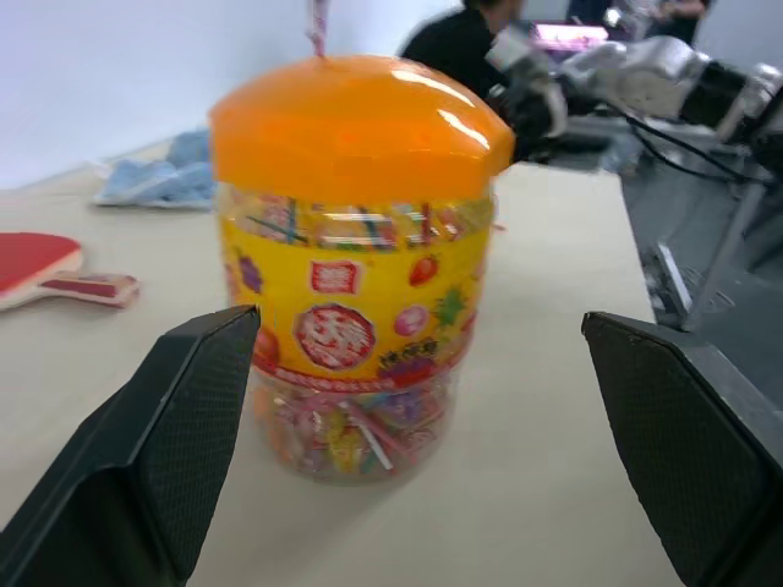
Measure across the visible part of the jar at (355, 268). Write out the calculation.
True size ≈ 11.2 cm
Edge pixels: (226, 277), (484, 261)
Size in the image = √((484 - 226)² + (277 - 261)²) = 258 px
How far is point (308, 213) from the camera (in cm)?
17.8
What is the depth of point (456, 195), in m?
0.180
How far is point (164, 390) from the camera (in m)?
0.064
